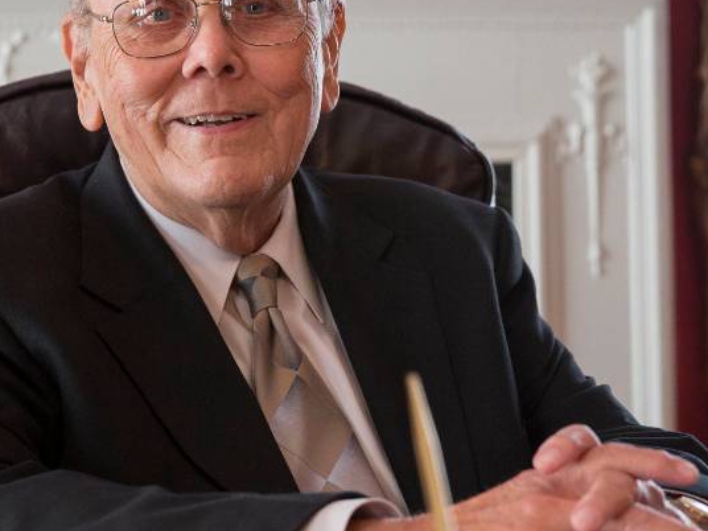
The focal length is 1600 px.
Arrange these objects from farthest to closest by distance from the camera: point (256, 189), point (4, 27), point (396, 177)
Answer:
1. point (4, 27)
2. point (396, 177)
3. point (256, 189)

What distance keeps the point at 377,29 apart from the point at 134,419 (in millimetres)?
2086

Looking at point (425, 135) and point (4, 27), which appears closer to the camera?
point (425, 135)

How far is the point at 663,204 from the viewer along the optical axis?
3532mm

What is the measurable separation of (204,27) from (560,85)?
2.03 metres

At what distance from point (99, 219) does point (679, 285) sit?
232 cm

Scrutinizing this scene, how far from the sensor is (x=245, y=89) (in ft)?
5.37

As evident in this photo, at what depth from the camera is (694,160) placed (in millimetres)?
3664

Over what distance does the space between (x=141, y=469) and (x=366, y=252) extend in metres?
0.42

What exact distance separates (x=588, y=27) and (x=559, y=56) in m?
0.09

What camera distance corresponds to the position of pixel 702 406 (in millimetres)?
3729

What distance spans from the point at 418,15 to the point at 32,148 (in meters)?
1.73

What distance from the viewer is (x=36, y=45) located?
331 centimetres

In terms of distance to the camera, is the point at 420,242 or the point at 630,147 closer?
the point at 420,242

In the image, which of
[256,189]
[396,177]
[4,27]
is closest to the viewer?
[256,189]

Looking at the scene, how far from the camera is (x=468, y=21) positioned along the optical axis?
3470 millimetres

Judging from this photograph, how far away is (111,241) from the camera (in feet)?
5.25

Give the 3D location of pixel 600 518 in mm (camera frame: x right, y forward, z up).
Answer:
(176, 1148, -180)

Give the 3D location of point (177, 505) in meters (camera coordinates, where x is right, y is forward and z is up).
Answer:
(-0.13, 1.16, -0.17)

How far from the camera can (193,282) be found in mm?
1627

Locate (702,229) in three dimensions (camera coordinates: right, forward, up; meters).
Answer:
(0.80, 3.68, 0.08)

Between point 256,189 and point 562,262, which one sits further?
point 562,262

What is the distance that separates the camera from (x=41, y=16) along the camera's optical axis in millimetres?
3306
